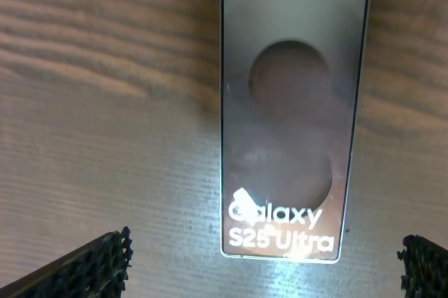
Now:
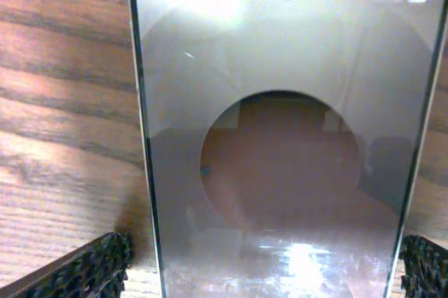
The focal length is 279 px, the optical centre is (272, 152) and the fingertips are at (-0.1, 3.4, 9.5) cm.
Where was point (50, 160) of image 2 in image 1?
[166, 83]
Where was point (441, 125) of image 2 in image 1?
[375, 64]
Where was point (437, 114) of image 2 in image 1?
[371, 59]
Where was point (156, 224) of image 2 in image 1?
[221, 122]
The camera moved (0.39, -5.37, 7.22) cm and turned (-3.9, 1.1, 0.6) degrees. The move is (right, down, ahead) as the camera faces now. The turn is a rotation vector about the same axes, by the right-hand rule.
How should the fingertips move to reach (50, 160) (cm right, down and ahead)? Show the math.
In image 1: (166, 83)
Lens distortion: small
Without the rotation = (166, 83) rotated by (3.9, -1.1, -0.6) degrees = (157, 63)
Shift in x = 157 - 50 = 107 px
Pixels from centre = 157 - 272 = -115 px
Depth = (focal length · move right - pixels from centre · move ahead) / shift = (279 · 0.39 - (-115) · 7.22) / 107 = (108.81 - (-830.3)) / 107 = 939.11 / 107 = 8.8 cm
Right of the camera = (x - centre x) · depth / focal length = (50 - 272) · 8.8 / 279 = -7.0 cm
Down from the camera = (y - centre y) · depth / focal length = (160 - 152) · 8.8 / 279 = 0.3 cm
From the fingertips = (right, down, depth) - fingertips = (-7.0, 0.3, 8.8) - (-0.1, 3.4, 9.5) = (-6.9, -3.1, -0.7) cm
If I closed now, would that point be between the fingertips? no
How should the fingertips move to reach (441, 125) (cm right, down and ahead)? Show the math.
In image 1: (375, 64)
Lens distortion: small
Without the rotation = (375, 64) rotated by (3.9, -1.1, -0.6) degrees = (370, 42)
Shift in y = 42 - 125 = -83 px
Pixels from centre = 42 - 152 = -110 px
Depth = (focal length · move down - pixels from centre · move ahead) / shift = (279 · (-5.37) - (-110) · 7.22) / (-83) = (-1498.23 - (-794.2)) / (-83) = -704.03 / (-83) = 8.5 cm
Right of the camera = (x - centre x) · depth / focal length = (441 - 272) · 8.5 / 279 = 5.1 cm
Down from the camera = (y - centre y) · depth / focal length = (125 - 152) · 8.5 / 279 = -0.8 cm
From the fingertips = (right, down, depth) - fingertips = (5.1, -0.8, 8.5) - (-0.1, 3.4, 9.5) = (5.2, -4.2, -1.0) cm
If I closed now, would that point be between the fingertips? no
